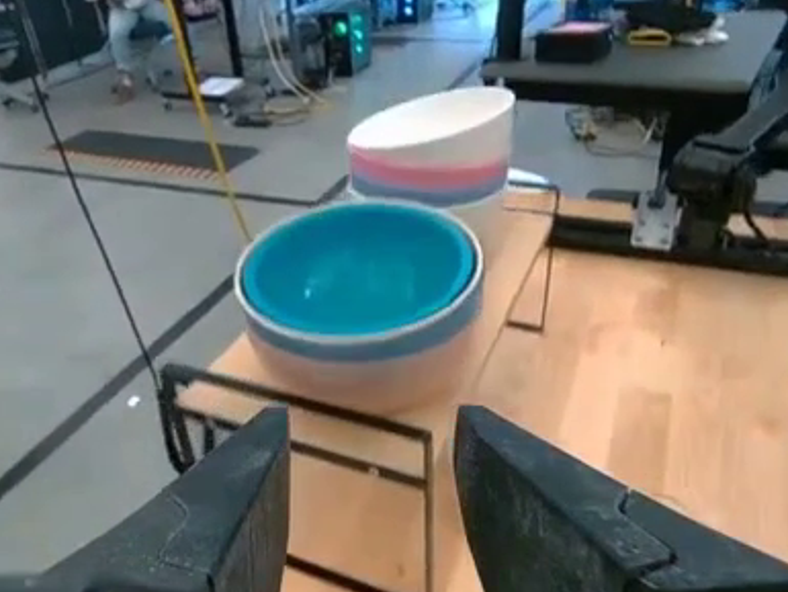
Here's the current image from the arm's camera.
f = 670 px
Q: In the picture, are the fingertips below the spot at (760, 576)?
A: No.
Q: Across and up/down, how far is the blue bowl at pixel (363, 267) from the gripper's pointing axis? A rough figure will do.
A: Right by 17 mm, down by 74 mm.
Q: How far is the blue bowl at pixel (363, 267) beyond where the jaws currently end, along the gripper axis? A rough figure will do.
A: 380 mm.
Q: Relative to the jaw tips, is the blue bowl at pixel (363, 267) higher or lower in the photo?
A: Higher.
